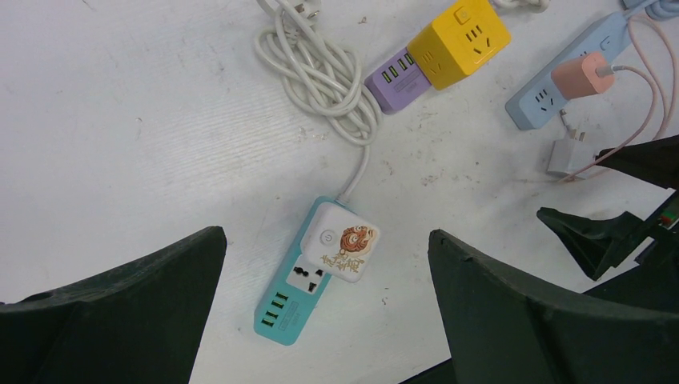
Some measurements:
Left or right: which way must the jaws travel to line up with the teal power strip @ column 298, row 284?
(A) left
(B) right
(A) left
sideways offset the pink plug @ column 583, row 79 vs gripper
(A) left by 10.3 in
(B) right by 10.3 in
(B) right by 10.3 in
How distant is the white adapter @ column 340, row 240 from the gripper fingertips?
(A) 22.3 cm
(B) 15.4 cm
(B) 15.4 cm
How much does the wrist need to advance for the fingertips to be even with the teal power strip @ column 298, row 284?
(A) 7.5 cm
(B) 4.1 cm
(A) 7.5 cm
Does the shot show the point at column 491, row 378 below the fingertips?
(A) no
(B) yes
(B) yes
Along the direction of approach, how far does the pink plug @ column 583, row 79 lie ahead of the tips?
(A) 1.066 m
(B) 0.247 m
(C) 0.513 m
(B) 0.247 m
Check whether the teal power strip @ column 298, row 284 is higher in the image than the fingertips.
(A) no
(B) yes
(A) no
